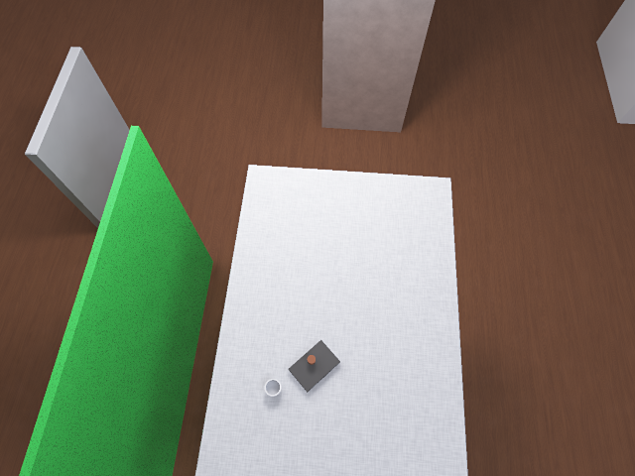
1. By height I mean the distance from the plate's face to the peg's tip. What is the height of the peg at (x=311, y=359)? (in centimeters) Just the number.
1.6
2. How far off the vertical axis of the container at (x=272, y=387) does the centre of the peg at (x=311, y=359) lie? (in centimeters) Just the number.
10.6
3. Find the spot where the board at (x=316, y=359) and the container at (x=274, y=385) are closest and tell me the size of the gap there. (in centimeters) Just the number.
3.3
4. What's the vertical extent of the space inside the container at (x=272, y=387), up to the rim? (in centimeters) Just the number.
1.6
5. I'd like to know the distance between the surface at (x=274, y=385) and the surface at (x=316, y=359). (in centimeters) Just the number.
11.1
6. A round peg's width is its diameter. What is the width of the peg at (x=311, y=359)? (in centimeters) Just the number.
1.9
